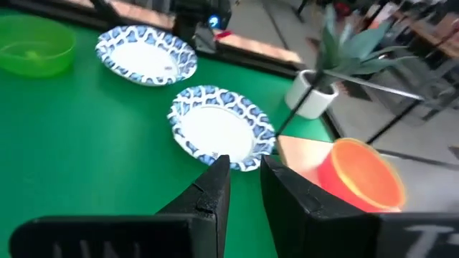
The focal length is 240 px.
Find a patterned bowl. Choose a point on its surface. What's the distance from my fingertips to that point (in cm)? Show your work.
Where the fingertips would meet: at (250, 169), depth ≈ 10.9 cm
Patterned bowl: at (147, 56), depth ≈ 49.0 cm
Forward = object depth - fingertip depth = 49.0 - 10.9 = 38.1 cm
Right of the fingertips ≈ -18.0 cm
Down from the fingertips ≈ -17.2 cm
Distance = sqrt(forward^2 + right^2 + down^2) = sqrt(38.1^2 + (-18.0)^2 + (-17.2)^2) = 45.5 cm
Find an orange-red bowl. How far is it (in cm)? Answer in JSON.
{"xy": [359, 178], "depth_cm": 37.8}
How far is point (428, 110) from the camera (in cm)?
287.1
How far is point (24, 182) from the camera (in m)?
0.263
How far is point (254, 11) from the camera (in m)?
3.270
